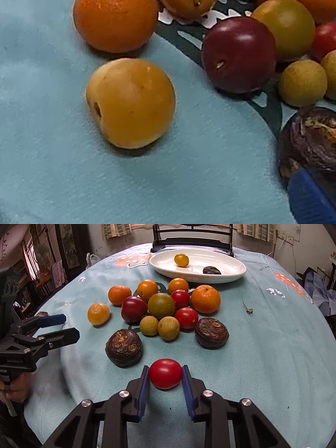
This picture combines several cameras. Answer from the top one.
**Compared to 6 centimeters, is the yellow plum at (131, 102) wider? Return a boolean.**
false

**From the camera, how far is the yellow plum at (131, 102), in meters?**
0.143

